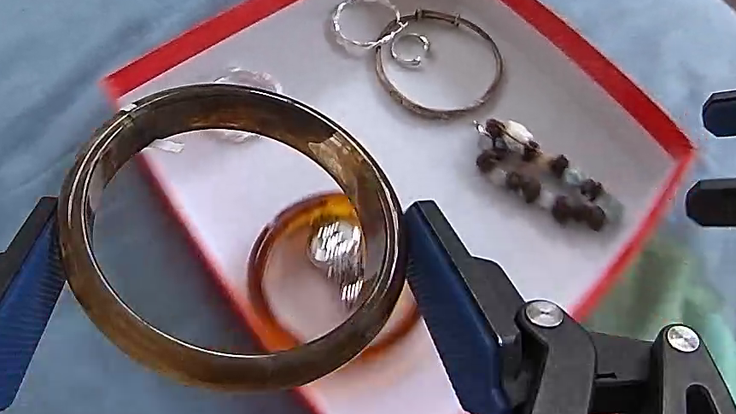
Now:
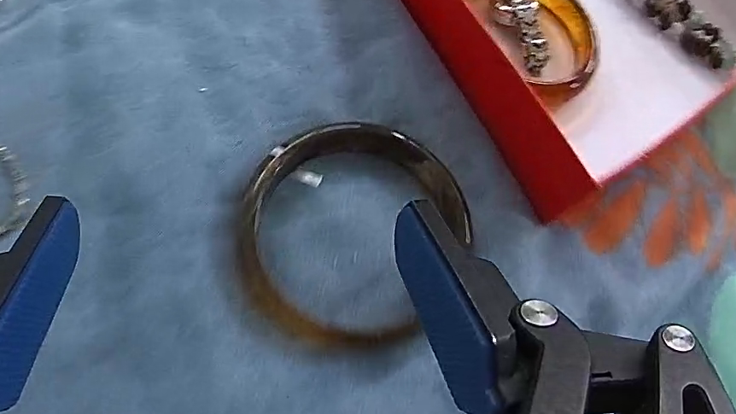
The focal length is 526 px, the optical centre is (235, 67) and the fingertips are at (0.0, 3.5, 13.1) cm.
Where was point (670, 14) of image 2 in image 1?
[539, 182]
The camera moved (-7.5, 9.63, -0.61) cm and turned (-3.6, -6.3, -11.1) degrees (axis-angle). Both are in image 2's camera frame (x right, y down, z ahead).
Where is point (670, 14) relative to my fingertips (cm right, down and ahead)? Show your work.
Match in image 1: (539, 182)
Lens distortion: too large to triangulate
Depth ≈ 20.2 cm
Right of the camera ≈ 22.5 cm
Down from the camera ≈ -2.7 cm
Offset = (right, down, depth) − fingertips = (22.5, -2.7, 20.2) − (0.0, 3.5, 13.1) = (22.5, -6.2, 7.1) cm
If I closed now, would that point be between the fingertips? no
